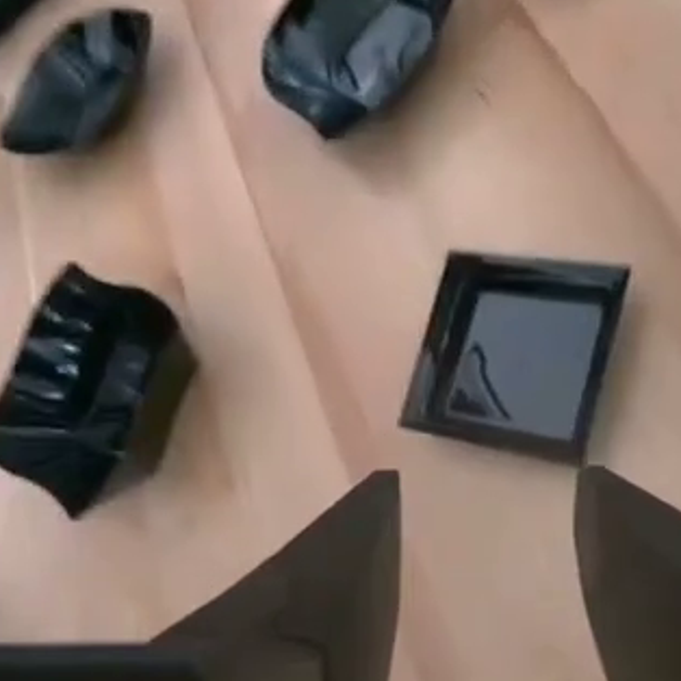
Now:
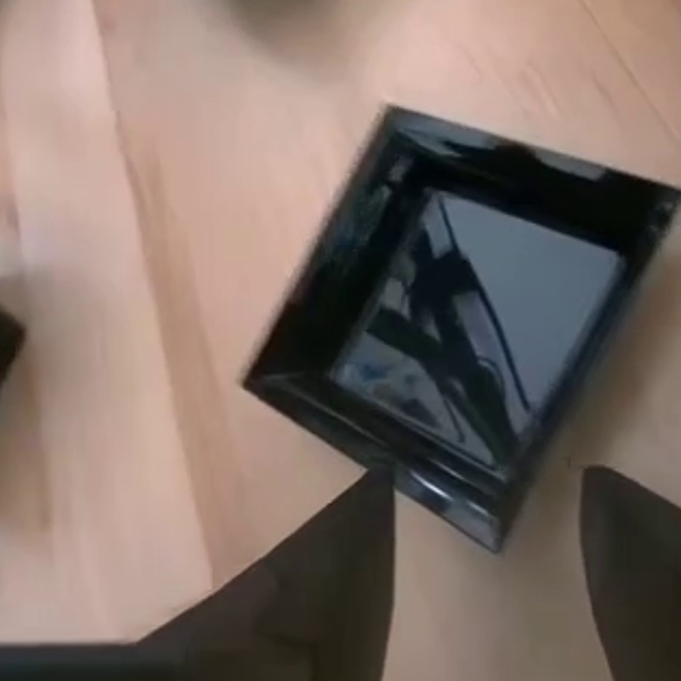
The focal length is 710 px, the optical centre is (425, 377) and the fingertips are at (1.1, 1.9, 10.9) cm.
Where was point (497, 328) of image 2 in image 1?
[532, 375]
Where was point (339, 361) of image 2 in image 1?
[447, 401]
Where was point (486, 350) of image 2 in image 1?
[527, 389]
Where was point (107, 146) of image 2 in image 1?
[253, 239]
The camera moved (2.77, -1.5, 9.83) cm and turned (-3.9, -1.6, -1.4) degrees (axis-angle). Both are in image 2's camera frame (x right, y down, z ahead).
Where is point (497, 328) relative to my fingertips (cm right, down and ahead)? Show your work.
In image 1: (532, 375)
Lens distortion: small
Without the rotation = (532, 375) rotated by (3.9, 1.6, 1.4) degrees = (553, 329)
Parallax in x = 553 - 497 = 56 px
Pixels from centre = 553 - 425 = 128 px
Depth = (focal length · move right - pixels from centre · move ahead) / parallax = (710 · 2.77 - 128 · 9.83) / 56 = (1966.7 - 1258.24) / 56 = 708.46 / 56 = 12.7 cm
Right of the camera = (x - centre x) · depth / focal length = (497 - 425) · 12.7 / 710 = 1.3 cm
Down from the camera = (y - centre y) · depth / focal length = (328 - 377) · 12.7 / 710 = -0.9 cm
From the fingertips = (right, down, depth) - fingertips = (1.3, -0.9, 12.7) - (1.1, 1.9, 10.9) = (0.2, -2.8, 1.8) cm
Would closing now pinch that exact spot? no
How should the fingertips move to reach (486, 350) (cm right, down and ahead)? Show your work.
In image 1: (527, 389)
Lens distortion: small
Without the rotation = (527, 389) rotated by (3.9, 1.6, 1.4) degrees = (548, 343)
Parallax in x = 548 - 486 = 62 px
Pixels from centre = 548 - 425 = 123 px
Depth = (focal length · move right - pixels from centre · move ahead) / parallax = (710 · 2.77 - 123 · 9.83) / 62 = (1966.7 - 1209.09) / 62 = 757.61 / 62 = 12.2 cm
Right of the camera = (x - centre x) · depth / focal length = (486 - 425) · 12.2 / 710 = 1.0 cm
Down from the camera = (y - centre y) · depth / focal length = (350 - 377) · 12.2 / 710 = -0.5 cm
From the fingertips = (right, down, depth) - fingertips = (1.0, -0.5, 12.2) - (1.1, 1.9, 10.9) = (-0.1, -2.4, 1.3) cm
Would closing now pinch that exact spot? no
